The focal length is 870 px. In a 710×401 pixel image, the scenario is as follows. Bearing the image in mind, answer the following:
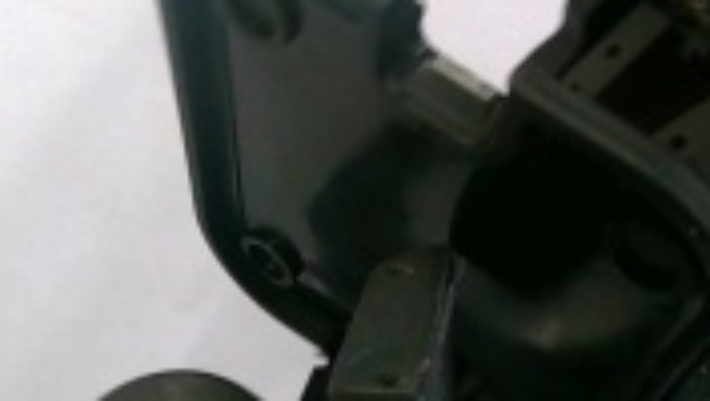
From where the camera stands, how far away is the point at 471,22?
0.318 meters

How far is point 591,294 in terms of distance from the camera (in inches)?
4.53

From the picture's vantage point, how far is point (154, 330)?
24.0 cm

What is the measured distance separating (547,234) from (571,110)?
0.022 metres

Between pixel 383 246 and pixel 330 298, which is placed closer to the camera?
pixel 383 246

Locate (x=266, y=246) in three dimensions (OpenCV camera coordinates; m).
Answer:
(-0.013, 0.007, 0.138)

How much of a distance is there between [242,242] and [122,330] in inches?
4.35

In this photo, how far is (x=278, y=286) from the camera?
0.487 feet

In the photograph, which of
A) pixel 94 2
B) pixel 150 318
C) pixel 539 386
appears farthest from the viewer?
pixel 94 2

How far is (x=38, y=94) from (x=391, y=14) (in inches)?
8.49

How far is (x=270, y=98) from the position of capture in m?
0.108

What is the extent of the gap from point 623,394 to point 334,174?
53 millimetres

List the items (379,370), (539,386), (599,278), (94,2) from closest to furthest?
1. (379,370)
2. (599,278)
3. (539,386)
4. (94,2)

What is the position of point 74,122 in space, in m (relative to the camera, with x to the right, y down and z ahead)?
(-0.082, -0.022, 0.279)

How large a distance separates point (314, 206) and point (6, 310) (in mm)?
146

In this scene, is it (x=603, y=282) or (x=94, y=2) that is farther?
(x=94, y=2)

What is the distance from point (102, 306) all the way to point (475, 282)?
0.480 ft

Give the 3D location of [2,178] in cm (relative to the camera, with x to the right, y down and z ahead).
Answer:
(-9.8, -0.5, 26.6)

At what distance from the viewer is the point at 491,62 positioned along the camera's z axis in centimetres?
30.7

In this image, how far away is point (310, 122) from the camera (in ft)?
0.352

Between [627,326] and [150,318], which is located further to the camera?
[150,318]

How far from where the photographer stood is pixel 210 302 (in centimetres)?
24.6

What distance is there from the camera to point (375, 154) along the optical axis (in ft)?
0.350
